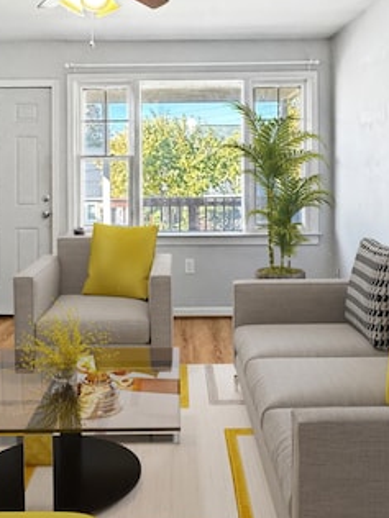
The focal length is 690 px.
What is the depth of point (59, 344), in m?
2.662
